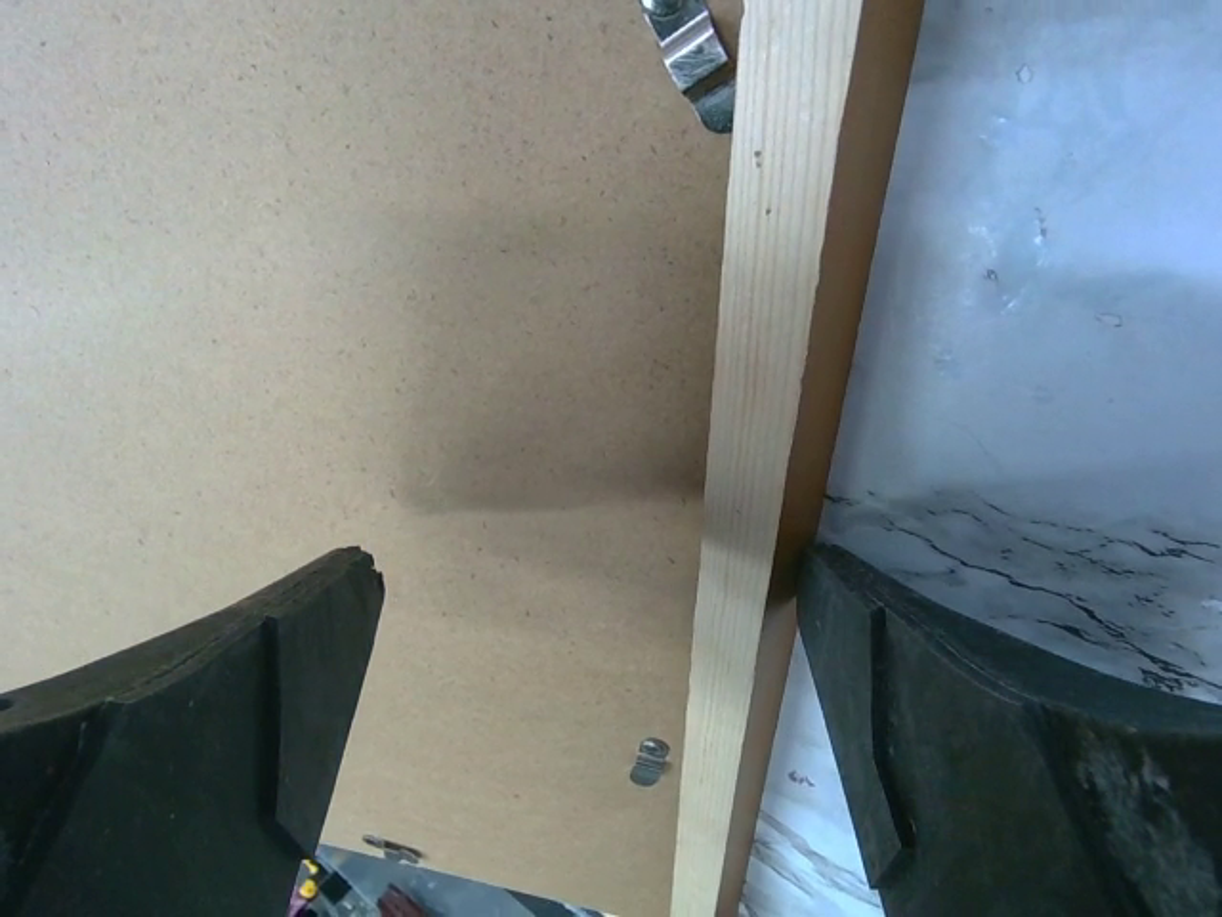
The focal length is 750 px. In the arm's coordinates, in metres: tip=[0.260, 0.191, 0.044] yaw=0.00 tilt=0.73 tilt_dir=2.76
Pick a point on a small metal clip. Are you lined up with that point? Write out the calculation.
Small metal clip: pixel (694, 52)
Where the gripper would land if lowered straight down: (638, 519)
Error right in the image: about 0.005 m
Error up in the image: about 0.088 m
Image right, in the arm's axes = (cos(yaw), sin(yaw)) = (cos(0.00), sin(0.00)) = (1.000, 0.000)
Image up, in the arm's axes = (-sin(yaw), cos(yaw)) = (0.000, 1.000)
Move = error right * image right + error up * image up = 0.005 * (1.000, 0.000) + 0.088 * (0.000, 1.000) = (0.005, 0.088) m
Target = tip + move = (0.260, 0.191) + (0.005, 0.088) = (0.265, 0.279) m
Length of the move = sqrt(0.005^2 + 0.088^2) = 0.088 m
Lined up (within 0.02 m)? 0.088 >= 0.02, so no
